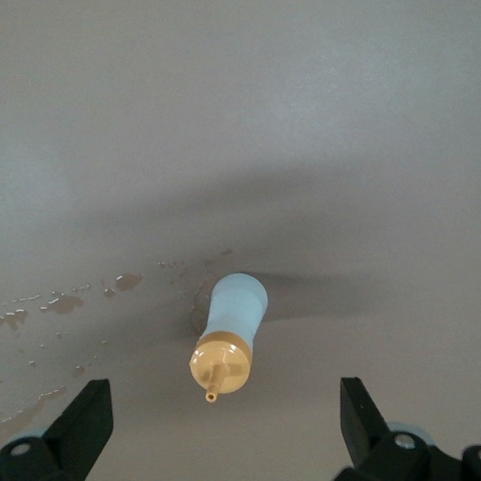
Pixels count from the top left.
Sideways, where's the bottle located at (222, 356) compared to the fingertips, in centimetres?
Left: 1.4 centimetres.

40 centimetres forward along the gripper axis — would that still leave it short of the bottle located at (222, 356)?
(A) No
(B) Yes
(A)

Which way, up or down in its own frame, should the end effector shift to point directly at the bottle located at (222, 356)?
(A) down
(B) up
(A)

